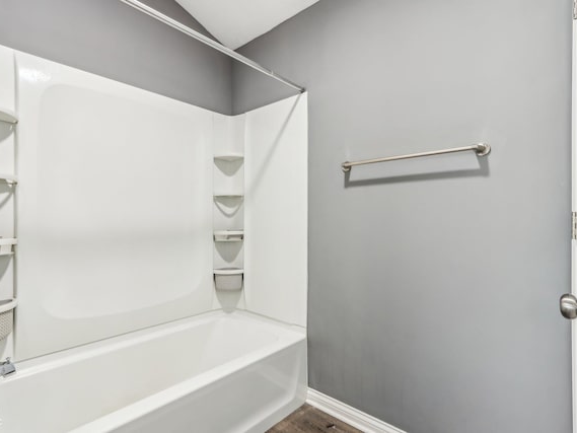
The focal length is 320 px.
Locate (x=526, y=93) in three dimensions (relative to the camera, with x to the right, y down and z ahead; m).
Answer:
(0.96, -0.49, 1.31)

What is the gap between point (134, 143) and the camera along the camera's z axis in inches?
76.2

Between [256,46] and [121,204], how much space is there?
4.99 ft

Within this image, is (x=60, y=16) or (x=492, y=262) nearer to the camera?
(x=492, y=262)

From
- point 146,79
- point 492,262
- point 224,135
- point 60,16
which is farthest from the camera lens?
point 224,135

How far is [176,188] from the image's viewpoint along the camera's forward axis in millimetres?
2150

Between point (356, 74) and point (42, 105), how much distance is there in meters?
1.66

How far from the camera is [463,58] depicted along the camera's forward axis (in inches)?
57.7

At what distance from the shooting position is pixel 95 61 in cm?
182

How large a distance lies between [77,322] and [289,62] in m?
2.04

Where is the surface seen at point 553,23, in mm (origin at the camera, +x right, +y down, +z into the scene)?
(1015, -741, 1258)

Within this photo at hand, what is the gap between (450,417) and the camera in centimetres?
150

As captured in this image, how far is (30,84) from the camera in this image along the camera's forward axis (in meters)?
1.53

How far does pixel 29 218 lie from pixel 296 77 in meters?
1.72

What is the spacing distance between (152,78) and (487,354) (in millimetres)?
2414

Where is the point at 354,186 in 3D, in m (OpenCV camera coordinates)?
(0.37, -0.17, 1.84)

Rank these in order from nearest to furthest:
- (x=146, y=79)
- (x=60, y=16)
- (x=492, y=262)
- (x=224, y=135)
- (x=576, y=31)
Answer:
(x=576, y=31) → (x=492, y=262) → (x=60, y=16) → (x=146, y=79) → (x=224, y=135)

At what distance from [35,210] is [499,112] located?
86.3 inches

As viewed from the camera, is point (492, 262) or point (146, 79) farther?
point (146, 79)

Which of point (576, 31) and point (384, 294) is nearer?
point (576, 31)

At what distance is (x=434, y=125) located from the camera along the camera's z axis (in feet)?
5.09

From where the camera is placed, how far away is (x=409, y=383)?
1.62 meters

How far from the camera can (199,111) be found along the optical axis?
2286mm
